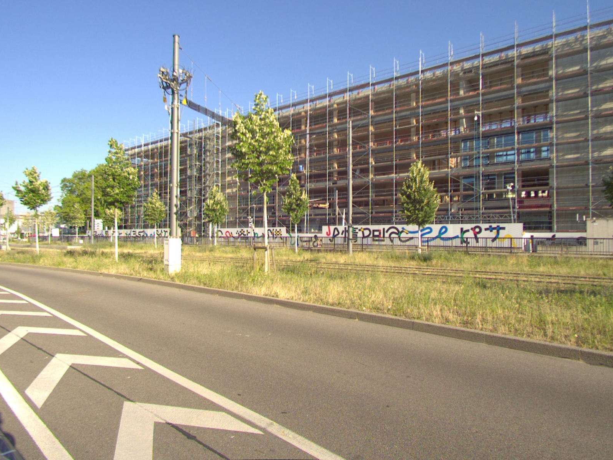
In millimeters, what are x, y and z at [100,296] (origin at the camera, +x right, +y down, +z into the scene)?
(-5053, 1598, 9060)

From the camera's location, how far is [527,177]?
4484 cm

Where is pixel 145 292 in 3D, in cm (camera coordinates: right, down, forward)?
(-422, 159, 974)

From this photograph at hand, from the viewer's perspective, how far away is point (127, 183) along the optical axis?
18.6m

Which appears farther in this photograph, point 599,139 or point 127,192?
point 599,139

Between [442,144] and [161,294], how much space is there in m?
41.6

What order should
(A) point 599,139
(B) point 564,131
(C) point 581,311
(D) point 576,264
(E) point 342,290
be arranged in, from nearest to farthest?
(C) point 581,311
(E) point 342,290
(D) point 576,264
(A) point 599,139
(B) point 564,131

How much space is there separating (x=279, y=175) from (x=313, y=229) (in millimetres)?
40125

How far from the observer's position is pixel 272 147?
1208cm

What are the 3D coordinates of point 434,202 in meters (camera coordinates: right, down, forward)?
(8.01, -1.68, 24.72)

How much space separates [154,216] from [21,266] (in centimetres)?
2347

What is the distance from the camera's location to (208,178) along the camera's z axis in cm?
6763

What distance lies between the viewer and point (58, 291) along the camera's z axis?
989 centimetres

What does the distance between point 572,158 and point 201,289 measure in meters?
40.2

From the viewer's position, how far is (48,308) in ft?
25.2

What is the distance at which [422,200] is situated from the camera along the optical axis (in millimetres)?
24413

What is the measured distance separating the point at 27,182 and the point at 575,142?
44.7 metres

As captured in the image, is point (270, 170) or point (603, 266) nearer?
point (270, 170)

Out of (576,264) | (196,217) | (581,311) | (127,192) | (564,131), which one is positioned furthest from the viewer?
(196,217)

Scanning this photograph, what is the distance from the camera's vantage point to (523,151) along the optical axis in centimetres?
4046

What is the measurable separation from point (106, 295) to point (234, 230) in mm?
49957

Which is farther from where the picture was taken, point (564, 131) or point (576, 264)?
point (564, 131)

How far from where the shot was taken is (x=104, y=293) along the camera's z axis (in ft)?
30.6
